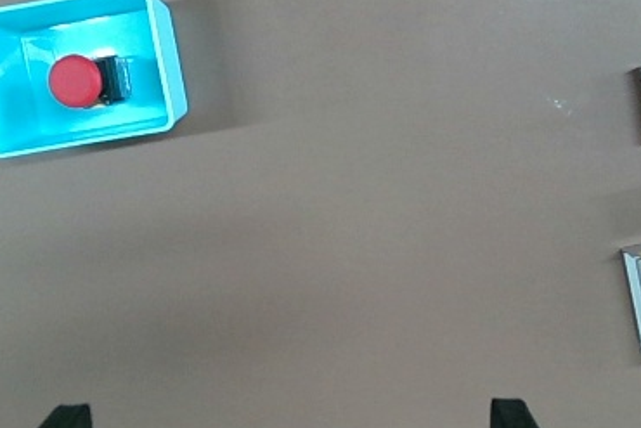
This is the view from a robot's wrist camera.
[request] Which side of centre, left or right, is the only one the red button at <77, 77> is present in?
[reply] Left
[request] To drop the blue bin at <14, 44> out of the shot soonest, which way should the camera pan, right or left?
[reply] Right
